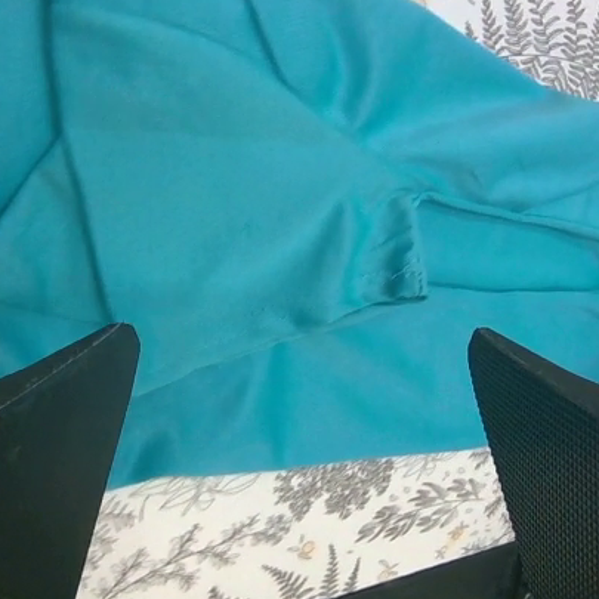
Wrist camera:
the teal cloth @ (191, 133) distance along gripper axis	96 mm
fingertip-to-teal cloth lateral offset	left: 41 mm
